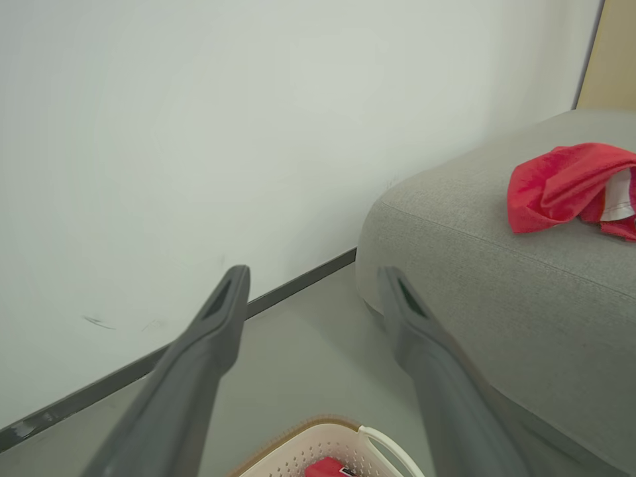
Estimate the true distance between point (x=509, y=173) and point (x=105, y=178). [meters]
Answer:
0.706 m.
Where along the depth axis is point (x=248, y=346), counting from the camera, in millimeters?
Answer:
775 mm.
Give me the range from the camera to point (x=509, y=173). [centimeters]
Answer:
56.4 cm.
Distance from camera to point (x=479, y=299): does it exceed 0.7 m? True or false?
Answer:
False.
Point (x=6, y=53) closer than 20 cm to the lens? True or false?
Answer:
False.
